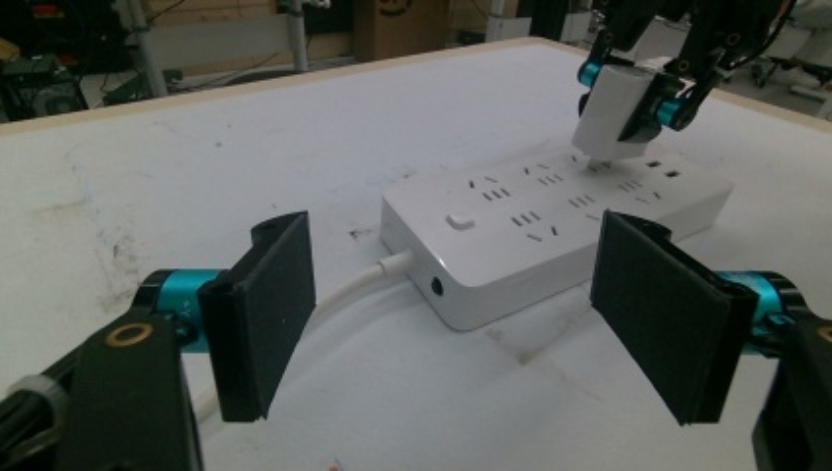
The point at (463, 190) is 0.030 meters above the tabletop.
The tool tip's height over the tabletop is 0.081 meters.
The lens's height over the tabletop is 0.156 meters.
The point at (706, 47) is 0.109 meters above the tabletop.
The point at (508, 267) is 0.029 meters above the tabletop.
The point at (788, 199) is 0.000 meters above the tabletop.
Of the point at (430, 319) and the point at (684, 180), the point at (430, 319) is lower.
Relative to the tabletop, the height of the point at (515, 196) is 0.029 meters.
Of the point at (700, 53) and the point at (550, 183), the point at (700, 53) is higher.
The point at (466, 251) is 0.029 meters above the tabletop.
